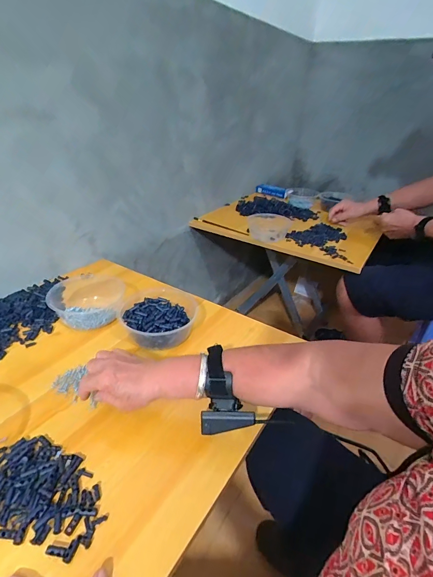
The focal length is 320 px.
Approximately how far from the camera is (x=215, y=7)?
0.75 meters

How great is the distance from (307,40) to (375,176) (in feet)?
1.89

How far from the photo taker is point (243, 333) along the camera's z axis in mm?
594

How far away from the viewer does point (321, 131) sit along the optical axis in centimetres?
137.2

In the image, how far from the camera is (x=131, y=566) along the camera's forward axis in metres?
0.31

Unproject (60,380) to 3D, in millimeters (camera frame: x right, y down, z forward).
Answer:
(-236, 140, 491)

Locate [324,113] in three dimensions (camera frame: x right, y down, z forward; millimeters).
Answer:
(427, -691, 1278)

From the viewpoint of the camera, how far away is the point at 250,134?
48.02 inches

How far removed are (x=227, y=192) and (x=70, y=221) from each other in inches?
32.01

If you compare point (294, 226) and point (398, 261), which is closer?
point (398, 261)

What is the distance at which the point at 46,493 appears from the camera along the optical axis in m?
0.35

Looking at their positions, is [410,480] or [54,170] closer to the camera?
[410,480]

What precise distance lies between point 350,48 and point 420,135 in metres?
0.45

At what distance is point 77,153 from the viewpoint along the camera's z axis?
68.1cm

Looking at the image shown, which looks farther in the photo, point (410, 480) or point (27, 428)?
point (27, 428)

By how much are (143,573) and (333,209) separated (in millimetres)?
996

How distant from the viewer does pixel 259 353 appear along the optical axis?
1.295 ft

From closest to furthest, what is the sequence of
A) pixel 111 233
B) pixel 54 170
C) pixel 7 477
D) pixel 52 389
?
pixel 7 477
pixel 52 389
pixel 54 170
pixel 111 233

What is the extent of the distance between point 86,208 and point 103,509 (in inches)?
23.71

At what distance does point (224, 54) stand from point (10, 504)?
1.20 metres

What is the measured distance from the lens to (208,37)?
90.5cm

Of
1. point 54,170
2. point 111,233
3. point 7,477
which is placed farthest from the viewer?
point 111,233

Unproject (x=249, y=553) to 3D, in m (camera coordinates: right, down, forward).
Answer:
(0.071, 0.565, 0.690)
